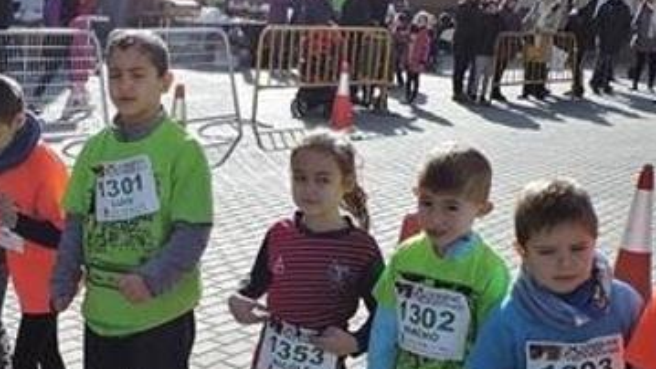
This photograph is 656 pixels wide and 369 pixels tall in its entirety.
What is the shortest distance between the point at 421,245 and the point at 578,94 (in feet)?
59.9

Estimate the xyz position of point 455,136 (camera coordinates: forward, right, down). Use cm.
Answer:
(1511, 154, -59)

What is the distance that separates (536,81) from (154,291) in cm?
1712

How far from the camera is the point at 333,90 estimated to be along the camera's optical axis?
630 inches

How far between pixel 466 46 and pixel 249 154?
22.7 feet

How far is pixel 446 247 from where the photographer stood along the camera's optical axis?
136 inches

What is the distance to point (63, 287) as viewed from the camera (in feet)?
13.4

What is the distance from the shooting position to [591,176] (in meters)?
13.3

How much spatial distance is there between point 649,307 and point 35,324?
228 centimetres

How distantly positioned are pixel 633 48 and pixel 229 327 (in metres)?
17.7

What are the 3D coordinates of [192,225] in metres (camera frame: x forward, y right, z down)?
(3.94, -0.45, 0.14)

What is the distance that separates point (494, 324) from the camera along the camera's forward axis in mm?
3263

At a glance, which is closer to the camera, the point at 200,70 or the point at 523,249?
the point at 523,249

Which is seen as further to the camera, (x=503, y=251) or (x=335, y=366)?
(x=503, y=251)

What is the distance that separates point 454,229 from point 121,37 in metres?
1.33

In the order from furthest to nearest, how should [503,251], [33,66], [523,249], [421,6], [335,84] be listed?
1. [421,6]
2. [335,84]
3. [33,66]
4. [503,251]
5. [523,249]

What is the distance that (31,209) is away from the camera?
4.40 meters

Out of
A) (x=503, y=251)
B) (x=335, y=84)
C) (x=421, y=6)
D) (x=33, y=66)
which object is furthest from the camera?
(x=421, y=6)

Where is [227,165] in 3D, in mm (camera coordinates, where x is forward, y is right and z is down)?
(11917, -999, -192)

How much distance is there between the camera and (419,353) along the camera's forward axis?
11.3 ft

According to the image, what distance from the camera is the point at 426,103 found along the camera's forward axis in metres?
18.6

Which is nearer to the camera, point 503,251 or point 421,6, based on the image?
point 503,251

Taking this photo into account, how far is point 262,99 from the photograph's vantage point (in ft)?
57.1
